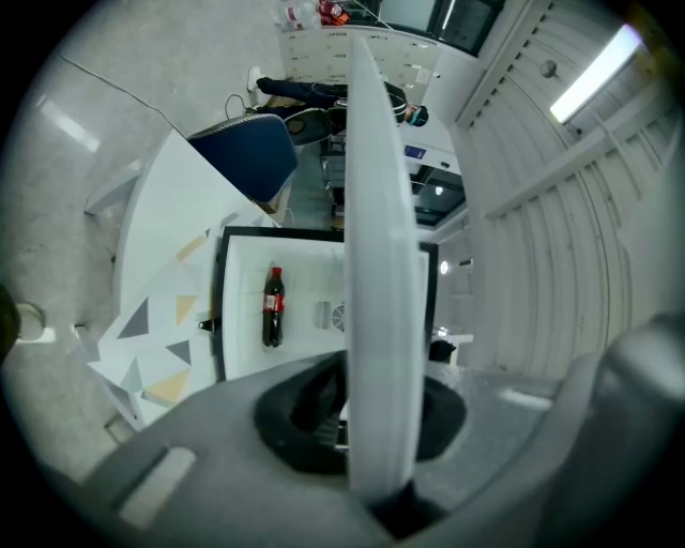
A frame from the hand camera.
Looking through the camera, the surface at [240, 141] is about 15 inches away.
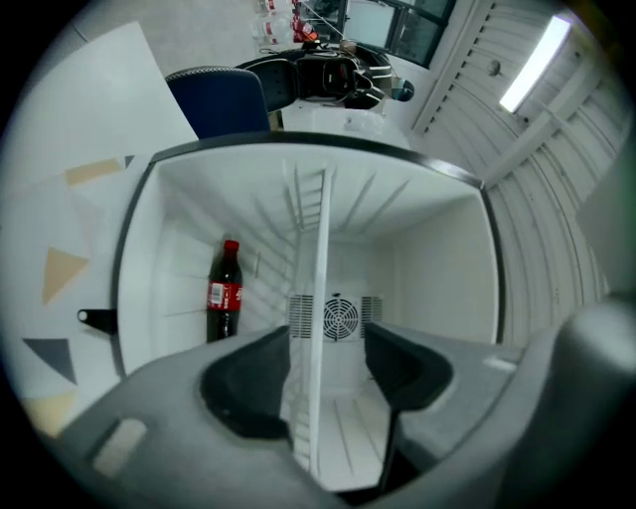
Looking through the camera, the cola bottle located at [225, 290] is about 9 inches away.
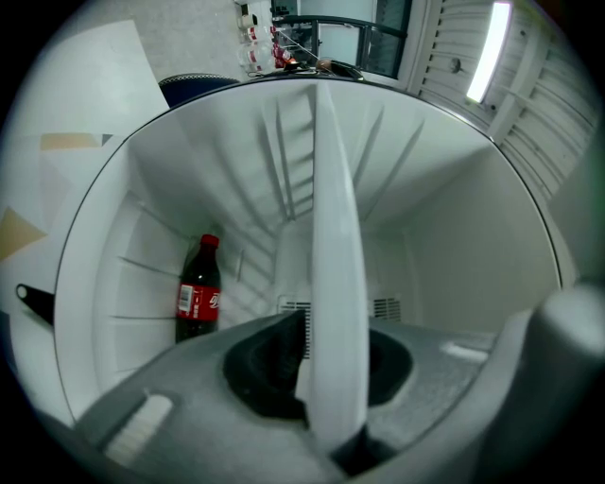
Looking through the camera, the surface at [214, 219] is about 9 inches away.
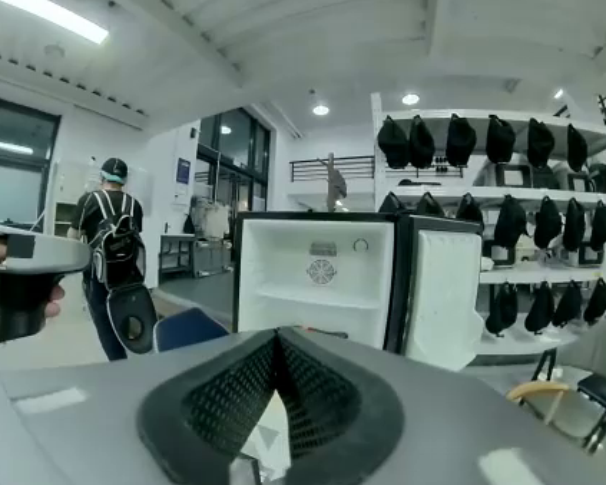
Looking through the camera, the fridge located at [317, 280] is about 30 inches away.
